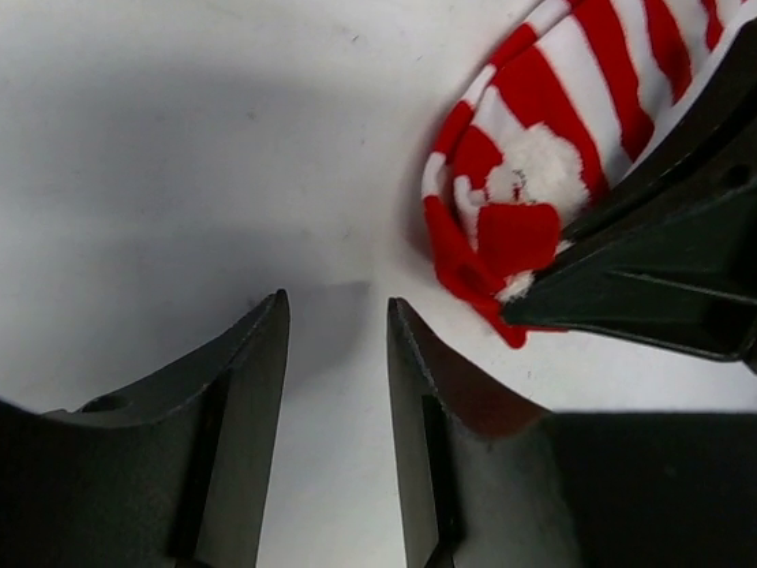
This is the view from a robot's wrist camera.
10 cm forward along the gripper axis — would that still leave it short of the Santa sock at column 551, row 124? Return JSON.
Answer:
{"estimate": false}
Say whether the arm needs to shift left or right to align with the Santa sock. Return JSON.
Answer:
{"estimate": "right"}
